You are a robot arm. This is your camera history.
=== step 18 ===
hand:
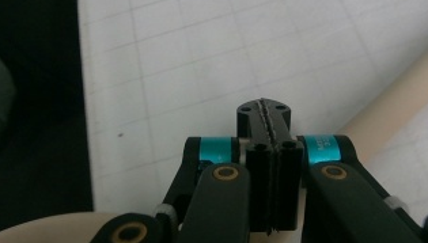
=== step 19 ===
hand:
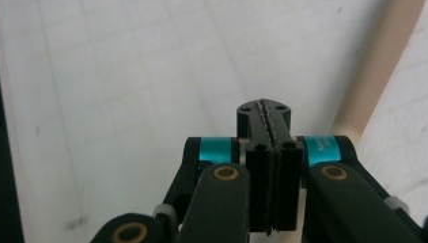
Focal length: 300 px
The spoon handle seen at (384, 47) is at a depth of 6.3 inches.
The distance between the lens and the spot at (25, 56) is 6.7 inches.
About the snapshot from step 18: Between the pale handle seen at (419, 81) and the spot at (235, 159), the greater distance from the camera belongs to the pale handle seen at (419, 81).
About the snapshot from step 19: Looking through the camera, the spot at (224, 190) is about 2.5 inches away.
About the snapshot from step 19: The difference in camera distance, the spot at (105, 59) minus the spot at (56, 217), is 1.0 inches.
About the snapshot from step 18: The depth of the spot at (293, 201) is 2.9 inches.
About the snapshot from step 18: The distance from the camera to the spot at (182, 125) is 4.8 inches.
